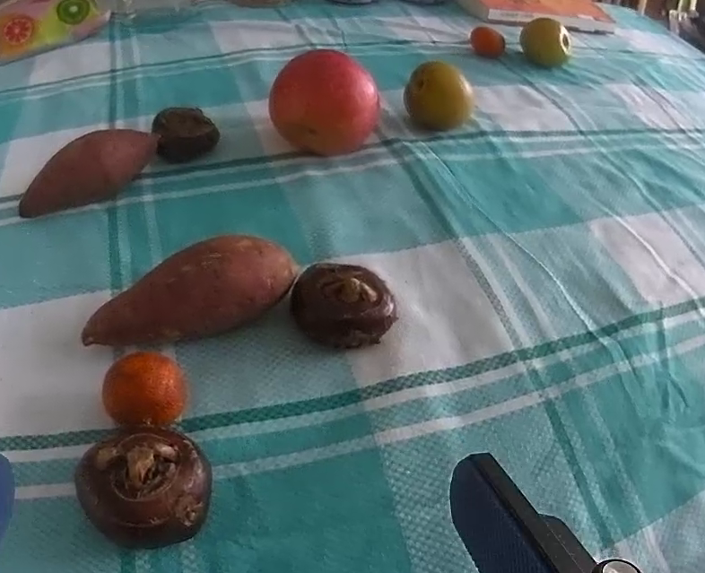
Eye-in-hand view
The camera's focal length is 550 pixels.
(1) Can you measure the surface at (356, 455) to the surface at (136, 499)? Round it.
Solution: About 0.08 m
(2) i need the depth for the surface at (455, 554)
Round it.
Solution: About 0.18 m
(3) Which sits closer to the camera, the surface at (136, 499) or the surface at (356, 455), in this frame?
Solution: The surface at (136, 499)
